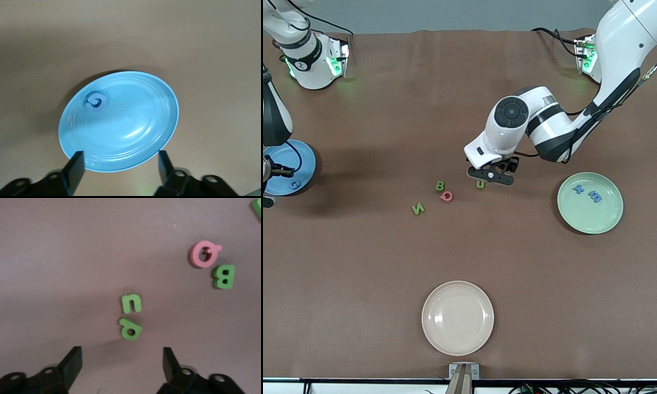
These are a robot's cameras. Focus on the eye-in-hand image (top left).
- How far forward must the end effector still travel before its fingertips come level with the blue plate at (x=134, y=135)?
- about 5.1 in
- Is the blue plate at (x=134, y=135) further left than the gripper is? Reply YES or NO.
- NO
